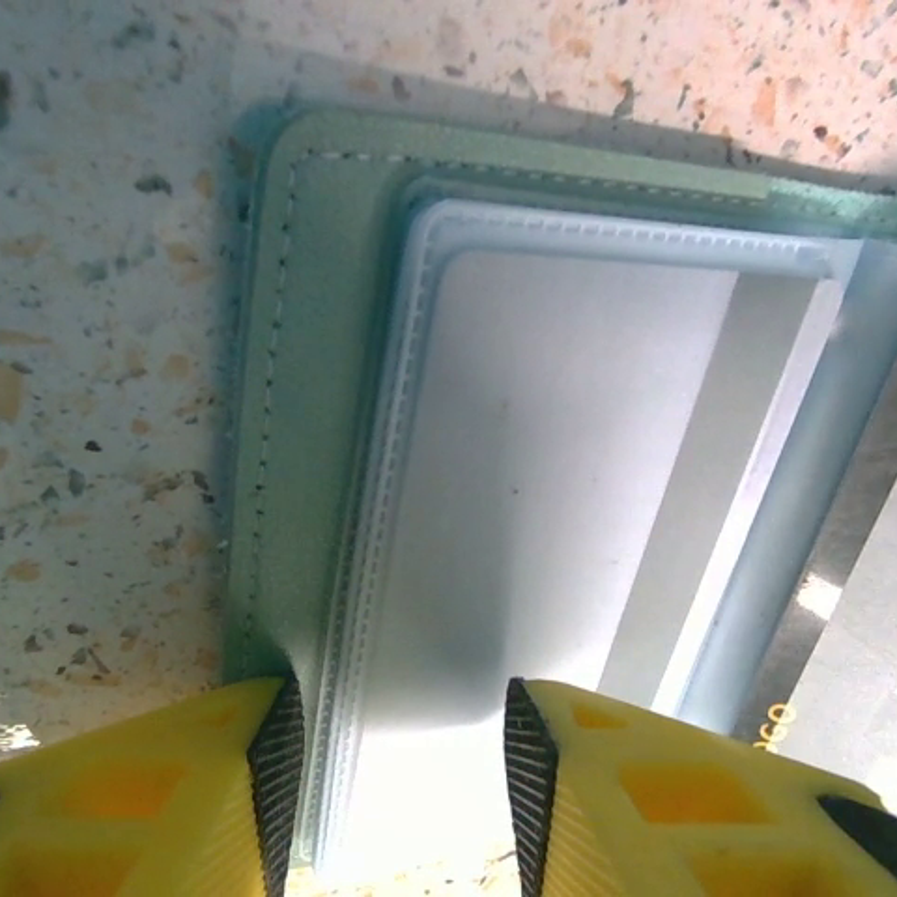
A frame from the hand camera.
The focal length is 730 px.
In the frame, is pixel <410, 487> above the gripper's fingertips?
yes
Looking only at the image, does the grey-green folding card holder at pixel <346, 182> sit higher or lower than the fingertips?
higher
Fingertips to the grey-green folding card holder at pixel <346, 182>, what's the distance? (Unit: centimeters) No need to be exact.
6 centimeters
